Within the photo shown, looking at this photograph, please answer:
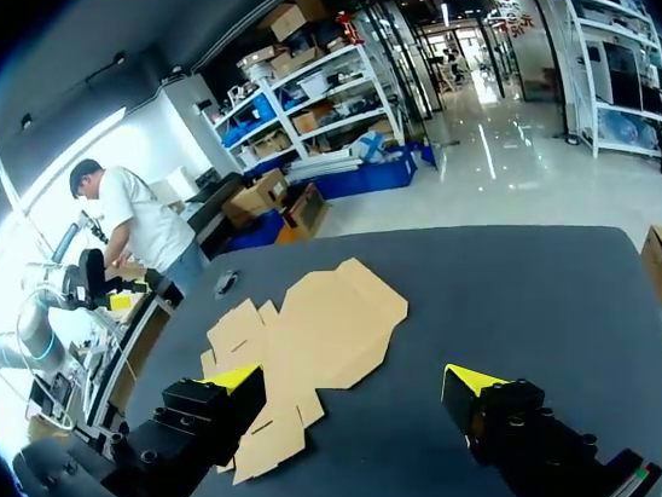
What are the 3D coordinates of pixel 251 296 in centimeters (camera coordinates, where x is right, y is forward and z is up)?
(-18.9, 57.6, -11.1)

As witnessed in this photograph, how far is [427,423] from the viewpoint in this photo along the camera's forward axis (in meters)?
0.216

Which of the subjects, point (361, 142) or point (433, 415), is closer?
point (433, 415)

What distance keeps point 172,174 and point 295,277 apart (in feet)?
9.969

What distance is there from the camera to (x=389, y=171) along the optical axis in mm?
2191

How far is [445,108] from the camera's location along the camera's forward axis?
13.045ft

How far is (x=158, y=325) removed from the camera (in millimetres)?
1219

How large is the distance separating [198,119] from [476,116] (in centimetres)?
405.2

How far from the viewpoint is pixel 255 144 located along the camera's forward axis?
10.017 feet

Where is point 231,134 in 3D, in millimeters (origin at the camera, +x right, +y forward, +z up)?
(-1371, 3043, 1564)

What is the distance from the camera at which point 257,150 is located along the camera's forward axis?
3115 millimetres

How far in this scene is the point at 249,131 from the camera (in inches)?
114.68

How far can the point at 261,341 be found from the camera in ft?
1.450

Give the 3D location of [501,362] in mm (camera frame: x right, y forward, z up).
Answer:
(197, 224, -128)

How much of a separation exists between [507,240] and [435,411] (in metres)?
0.298

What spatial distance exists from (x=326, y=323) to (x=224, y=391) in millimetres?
340

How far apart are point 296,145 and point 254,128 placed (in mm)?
636

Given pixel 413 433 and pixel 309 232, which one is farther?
pixel 309 232

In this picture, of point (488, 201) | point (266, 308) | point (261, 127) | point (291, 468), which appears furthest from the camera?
point (261, 127)

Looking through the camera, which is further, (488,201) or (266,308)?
(488,201)

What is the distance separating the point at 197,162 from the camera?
3.164 metres

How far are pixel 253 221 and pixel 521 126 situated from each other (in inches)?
130.47

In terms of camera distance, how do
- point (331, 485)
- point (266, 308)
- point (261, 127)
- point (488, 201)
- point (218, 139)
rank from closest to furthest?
point (331, 485) → point (266, 308) → point (488, 201) → point (261, 127) → point (218, 139)
